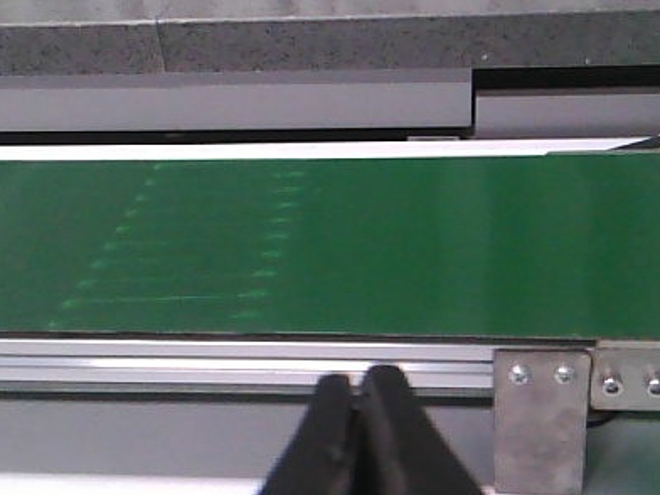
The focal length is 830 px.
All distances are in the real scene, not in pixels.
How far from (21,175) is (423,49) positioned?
281 mm

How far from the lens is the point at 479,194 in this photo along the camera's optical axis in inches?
15.36

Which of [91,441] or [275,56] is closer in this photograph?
[91,441]

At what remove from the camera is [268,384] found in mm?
315

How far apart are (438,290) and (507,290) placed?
0.088ft

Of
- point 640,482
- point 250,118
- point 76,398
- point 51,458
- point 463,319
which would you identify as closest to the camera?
point 463,319

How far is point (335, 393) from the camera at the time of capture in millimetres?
105

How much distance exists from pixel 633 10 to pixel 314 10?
21.9 cm

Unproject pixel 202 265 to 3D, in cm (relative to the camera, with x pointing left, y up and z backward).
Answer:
(5.4, -0.7, -35.4)

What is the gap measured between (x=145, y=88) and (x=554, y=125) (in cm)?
30.6

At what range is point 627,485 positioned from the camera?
328 mm

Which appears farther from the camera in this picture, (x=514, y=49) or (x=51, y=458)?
(x=514, y=49)

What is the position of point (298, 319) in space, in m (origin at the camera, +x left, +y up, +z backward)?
(0.012, -0.027, -0.316)

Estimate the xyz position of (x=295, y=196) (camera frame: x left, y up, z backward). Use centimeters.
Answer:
(1.7, 2.5, -40.1)

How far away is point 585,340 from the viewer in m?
0.29

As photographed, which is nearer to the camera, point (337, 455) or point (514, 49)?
point (337, 455)

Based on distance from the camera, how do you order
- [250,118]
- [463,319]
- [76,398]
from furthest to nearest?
[250,118] > [76,398] > [463,319]

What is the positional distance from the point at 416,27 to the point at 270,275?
28.6 cm

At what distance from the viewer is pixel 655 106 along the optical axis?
58.6 cm

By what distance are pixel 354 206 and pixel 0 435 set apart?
0.19 meters

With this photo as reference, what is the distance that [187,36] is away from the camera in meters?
0.59

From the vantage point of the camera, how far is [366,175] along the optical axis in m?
0.41

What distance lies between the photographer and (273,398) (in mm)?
371
